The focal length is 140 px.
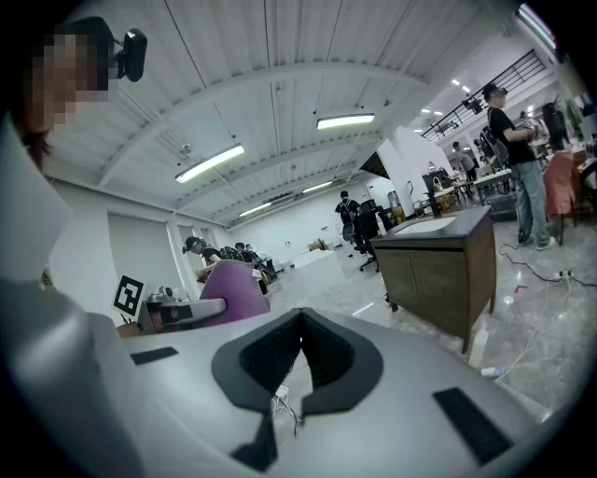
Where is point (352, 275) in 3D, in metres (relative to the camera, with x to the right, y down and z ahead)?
(0.942, 0.679, 2.525)

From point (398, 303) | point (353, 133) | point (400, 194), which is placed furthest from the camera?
point (400, 194)

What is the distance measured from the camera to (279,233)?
16.037ft

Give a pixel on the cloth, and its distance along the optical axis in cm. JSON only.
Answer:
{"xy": [233, 291], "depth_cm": 21.9}

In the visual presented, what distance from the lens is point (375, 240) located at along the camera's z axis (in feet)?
3.606

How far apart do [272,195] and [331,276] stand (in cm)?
341.7

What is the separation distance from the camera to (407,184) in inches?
136.12

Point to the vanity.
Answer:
(438,257)

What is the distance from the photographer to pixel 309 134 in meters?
2.561

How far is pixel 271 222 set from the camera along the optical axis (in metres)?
4.884

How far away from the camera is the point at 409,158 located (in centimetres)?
271.6

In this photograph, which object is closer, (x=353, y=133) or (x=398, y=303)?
(x=398, y=303)

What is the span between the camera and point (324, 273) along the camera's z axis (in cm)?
239.9

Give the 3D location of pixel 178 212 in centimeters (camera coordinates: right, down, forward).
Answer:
(-309.9, -68.9, 283.9)

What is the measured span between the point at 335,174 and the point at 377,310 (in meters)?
4.592

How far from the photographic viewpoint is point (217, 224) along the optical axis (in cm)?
494.1

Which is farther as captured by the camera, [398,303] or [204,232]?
[204,232]

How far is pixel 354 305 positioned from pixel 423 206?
2.607 metres

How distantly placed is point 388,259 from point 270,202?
443.8 cm
